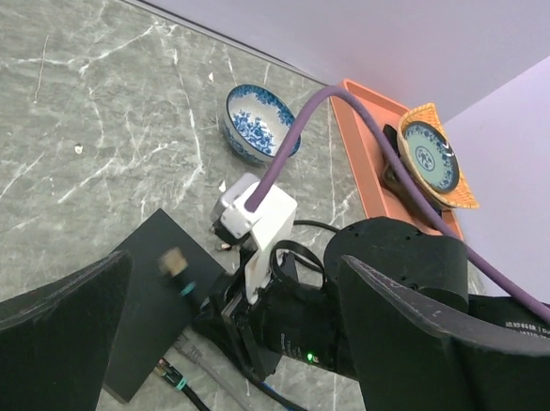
(1) How much space is there between your fingertips and the blue-and-white bowl seen at x=259, y=119?
Solution: 428 millimeters
